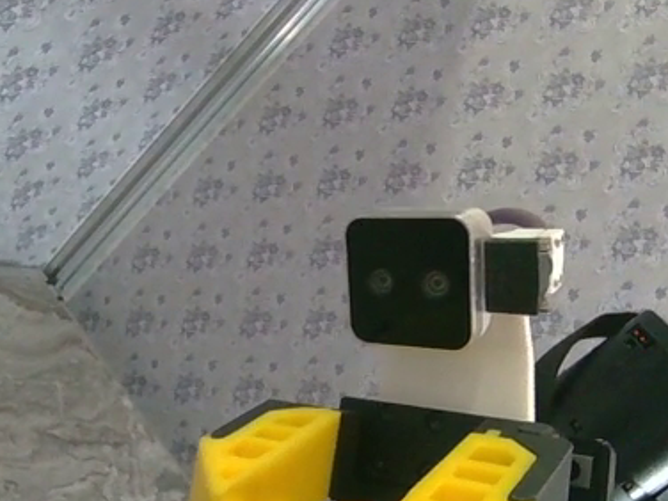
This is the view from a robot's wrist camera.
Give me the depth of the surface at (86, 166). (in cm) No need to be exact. The surface at (86, 166) sits about 86 centimeters away.
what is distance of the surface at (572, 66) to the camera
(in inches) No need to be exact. The surface at (572, 66) sits about 31 inches away.
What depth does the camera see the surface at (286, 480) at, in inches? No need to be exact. It's 7 inches away.
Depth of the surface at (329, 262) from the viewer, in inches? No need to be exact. 34 inches from the camera.
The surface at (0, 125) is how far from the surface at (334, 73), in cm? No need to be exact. Around 39 centimeters.
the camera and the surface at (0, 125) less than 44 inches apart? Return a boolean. True
